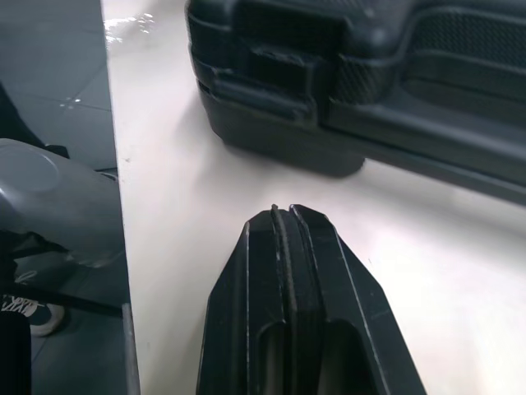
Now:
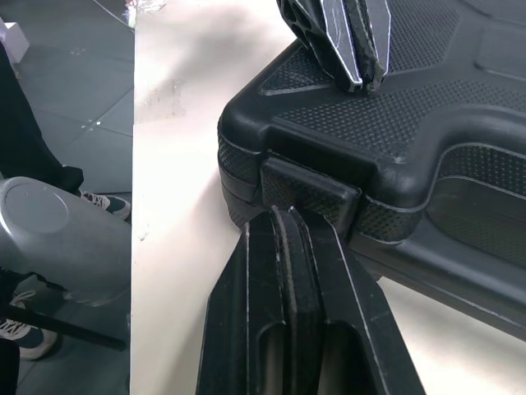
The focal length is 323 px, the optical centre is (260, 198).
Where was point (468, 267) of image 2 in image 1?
[443, 123]
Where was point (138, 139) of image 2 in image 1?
[114, 73]
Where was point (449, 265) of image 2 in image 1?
[424, 123]
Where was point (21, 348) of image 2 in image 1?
[31, 325]
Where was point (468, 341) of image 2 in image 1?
[450, 217]
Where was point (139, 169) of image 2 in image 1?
[117, 99]
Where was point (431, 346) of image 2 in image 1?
[415, 223]
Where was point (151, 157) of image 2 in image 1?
[129, 88]
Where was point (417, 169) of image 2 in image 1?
[387, 22]
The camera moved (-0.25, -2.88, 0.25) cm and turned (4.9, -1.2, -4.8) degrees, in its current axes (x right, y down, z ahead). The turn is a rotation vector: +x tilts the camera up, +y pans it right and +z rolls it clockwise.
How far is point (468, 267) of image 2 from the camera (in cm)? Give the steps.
Same point in image 1: (443, 123)
Lens distortion: small
Without the rotation = (443, 123) rotated by (-4.9, 1.2, 4.8) degrees = (454, 167)
Disparity in y = 167 - 267 = -100 px
Pixels from centre = 167 - 198 = -31 px
Depth = (focal length * move down - pixels from centre * move ahead) / disparity = (323 * (-2.88) - (-31) * 0.25) / (-100) = (-930.24 - (-7.75)) / (-100) = -922.49 / (-100) = 9.2 cm
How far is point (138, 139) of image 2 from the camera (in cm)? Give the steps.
Same point in image 1: (114, 73)
Lens distortion: small
Without the rotation = (114, 73) rotated by (-4.9, 1.2, 4.8) degrees = (136, 94)
Disparity in y = 94 - 139 = -45 px
Pixels from centre = 94 - 198 = -104 px
Depth = (focal length * move down - pixels from centre * move ahead) / disparity = (323 * (-2.88) - (-104) * 0.25) / (-45) = (-930.24 - (-26)) / (-45) = -904.24 / (-45) = 20.1 cm
